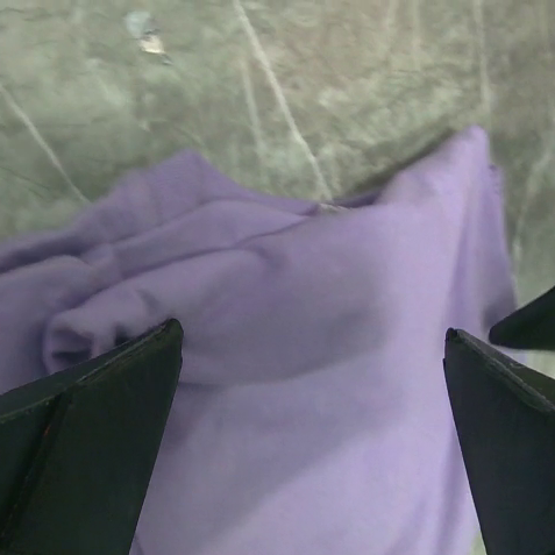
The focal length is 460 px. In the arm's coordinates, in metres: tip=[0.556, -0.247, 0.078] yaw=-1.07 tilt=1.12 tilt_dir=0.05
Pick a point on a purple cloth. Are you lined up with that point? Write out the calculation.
Purple cloth: at (312, 445)
Spot straight below the gripper: (241, 331)
Error right in the picture ≈ 0.039 m
Error up in the picture ≈ -0.052 m
Picture right, in the arm's axes = (cos(yaw), sin(yaw)) = (cos(-1.07), sin(-1.07)) = (0.480, -0.877)
Picture up, in the arm's axes = (-sin(yaw), cos(yaw)) = (0.877, 0.480)
Move = error right × picture right + error up × picture up = 0.039 × (0.480, -0.877) + (-0.052) × (0.877, 0.480) = (-0.027, -0.059) m
New position = tip + move = (0.556, -0.247) + (-0.027, -0.059) = (0.529, -0.306) m
Length of the move = √((-0.027)² + (-0.059)²) = 0.065 m
Lined up (within 0.02 m)? 0.065 ≥ 0.02, so no
